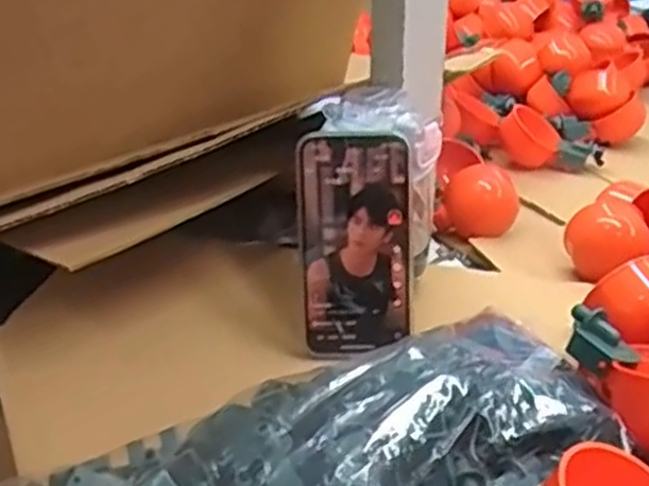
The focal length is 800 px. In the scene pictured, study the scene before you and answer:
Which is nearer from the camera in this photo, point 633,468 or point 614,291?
point 633,468

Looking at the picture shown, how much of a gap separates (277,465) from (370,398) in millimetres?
59

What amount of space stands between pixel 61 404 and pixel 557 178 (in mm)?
519

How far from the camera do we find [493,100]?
0.922 metres

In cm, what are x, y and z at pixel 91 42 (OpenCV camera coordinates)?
(-18.7, -16.1, 65.1)

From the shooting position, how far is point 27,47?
1.973ft

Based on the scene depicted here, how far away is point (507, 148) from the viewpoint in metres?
0.820

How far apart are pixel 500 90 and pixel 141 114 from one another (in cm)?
40.7

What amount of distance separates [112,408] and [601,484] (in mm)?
385

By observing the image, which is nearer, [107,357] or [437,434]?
[437,434]

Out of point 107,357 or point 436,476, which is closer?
point 436,476

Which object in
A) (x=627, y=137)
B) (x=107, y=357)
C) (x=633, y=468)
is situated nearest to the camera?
(x=633, y=468)

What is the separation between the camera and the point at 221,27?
75.9cm

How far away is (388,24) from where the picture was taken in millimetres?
582

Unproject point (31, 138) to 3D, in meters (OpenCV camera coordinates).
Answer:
(-0.272, -0.097, 0.754)

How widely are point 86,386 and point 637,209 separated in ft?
1.445

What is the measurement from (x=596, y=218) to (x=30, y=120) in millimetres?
492

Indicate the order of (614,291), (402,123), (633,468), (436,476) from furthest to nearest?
(402,123)
(614,291)
(436,476)
(633,468)

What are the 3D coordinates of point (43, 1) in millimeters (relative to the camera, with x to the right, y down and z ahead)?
(-190, -164, 549)

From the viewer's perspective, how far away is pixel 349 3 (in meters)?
0.859

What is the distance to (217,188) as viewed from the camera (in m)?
0.578

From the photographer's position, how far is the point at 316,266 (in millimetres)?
523

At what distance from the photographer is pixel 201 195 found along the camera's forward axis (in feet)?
1.882
